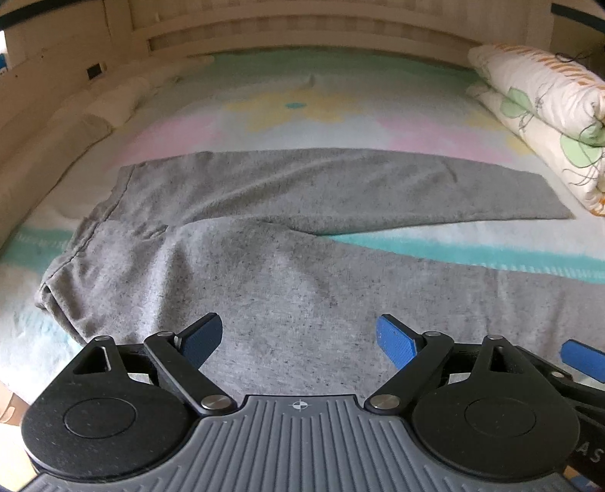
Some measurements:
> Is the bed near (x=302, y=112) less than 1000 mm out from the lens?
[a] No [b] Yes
[b] Yes
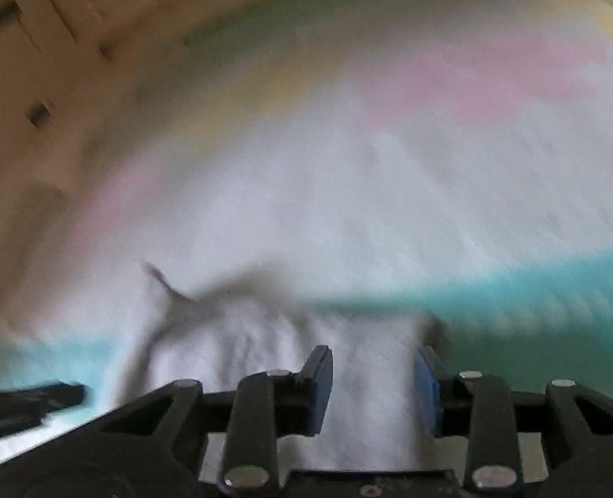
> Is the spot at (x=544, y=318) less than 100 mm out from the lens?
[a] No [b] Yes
[a] No
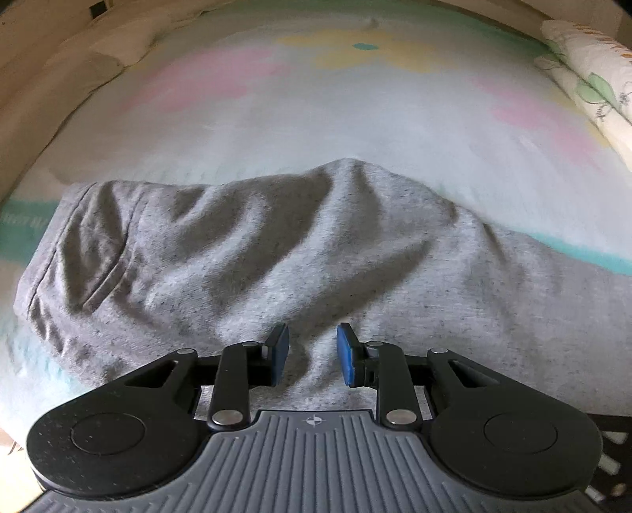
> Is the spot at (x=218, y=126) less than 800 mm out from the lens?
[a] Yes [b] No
[a] Yes
